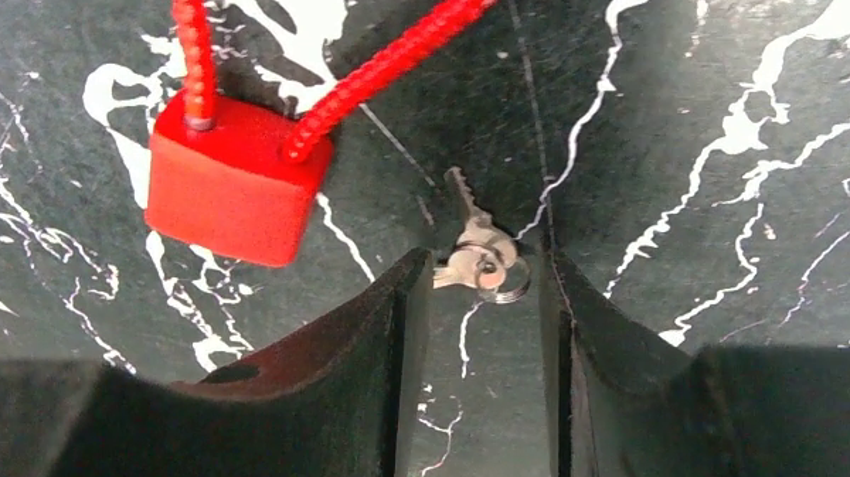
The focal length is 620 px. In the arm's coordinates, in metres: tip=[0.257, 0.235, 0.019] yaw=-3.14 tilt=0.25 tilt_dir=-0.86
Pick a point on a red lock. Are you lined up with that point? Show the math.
Red lock: at (231, 194)
Where the gripper would land: (483, 254)
Gap right in the picture ≈ -0.048 m
Gap up in the picture ≈ 0.028 m
Picture right, in the arm's axes = (cos(yaw), sin(yaw)) = (cos(-3.14), sin(-3.14)) = (-1.000, -0.002)
Picture up, in the arm's axes = (-sin(yaw), cos(yaw)) = (0.002, -1.000)
Move = gap right × picture right + gap up × picture up = -0.048 × (-1.000, -0.002) + 0.028 × (0.002, -1.000) = (0.048, -0.028) m
New position = tip + move = (0.257, 0.235) + (0.048, -0.028) = (0.305, 0.207) m
Distance to move = √(0.048² + (-0.028)²) = 0.056 m
Lined up (within 0.02 m)? 0.056 ≥ 0.02, so no
